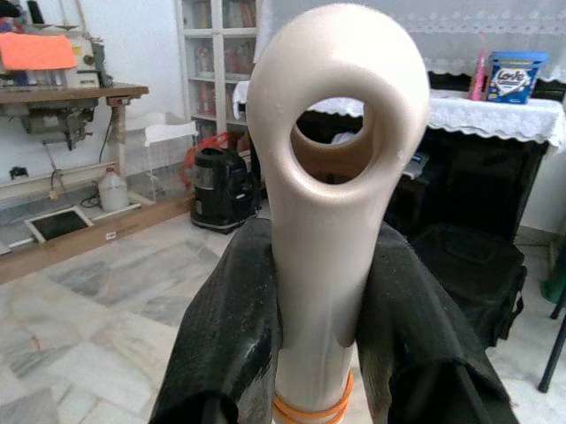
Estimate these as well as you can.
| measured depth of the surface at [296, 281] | 7.0 cm. |
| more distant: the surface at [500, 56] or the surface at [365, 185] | The surface at [500, 56]. |
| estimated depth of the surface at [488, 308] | 100.0 cm. |
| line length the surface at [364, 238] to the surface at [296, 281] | 1.6 cm. |
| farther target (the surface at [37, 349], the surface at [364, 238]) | The surface at [37, 349]. |
